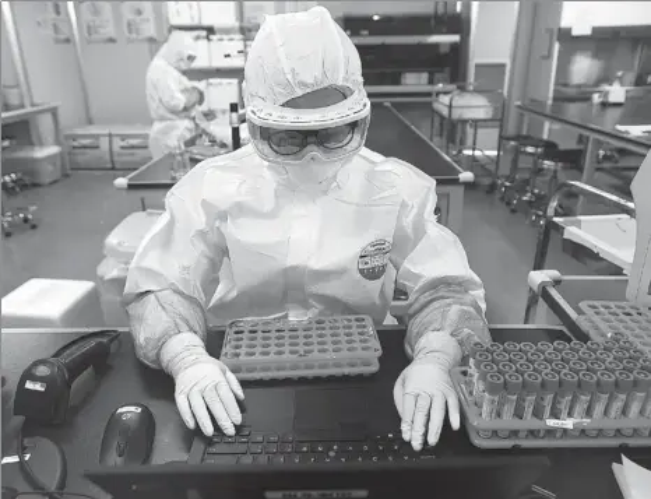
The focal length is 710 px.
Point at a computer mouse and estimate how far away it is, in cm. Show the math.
Location: (127, 436)
Opposite edges: (112, 464), (145, 406)
Apparent span = √((145 - 112)² + (464 - 406)²) = 67 px
Actual span ≈ 8.4 cm
Distance = focal length · actual span / apparent span = 710 · 8.4 / 67 = 89.0 cm
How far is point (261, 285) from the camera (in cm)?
127.5
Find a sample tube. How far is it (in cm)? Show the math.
Location: (600, 399)
Opposite edges: (590, 435), (606, 371)
Apparent span = √((606 - 590)² + (435 - 371)²) = 66 px
Actual span ≈ 8.2 cm
Distance = focal length · actual span / apparent span = 710 · 8.2 / 66 = 88.2 cm
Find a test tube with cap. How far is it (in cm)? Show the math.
Location: (565, 397)
Opposite edges: (556, 436), (570, 371)
Apparent span = √((570 - 556)² + (436 - 371)²) = 66 px
Actual span ≈ 8.3 cm
Distance = focal length · actual span / apparent span = 710 · 8.3 / 66 = 89.3 cm
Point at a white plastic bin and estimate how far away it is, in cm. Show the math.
Location: (120, 263)
Opposite edges: (106, 324), (136, 213)
Apparent span = √((136 - 106)² + (324 - 213)²) = 115 px
Actual span ≈ 34.8 cm
Distance = focal length · actual span / apparent span = 710 · 34.8 / 115 = 214.9 cm
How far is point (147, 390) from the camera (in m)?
1.029
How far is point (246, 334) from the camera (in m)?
1.086
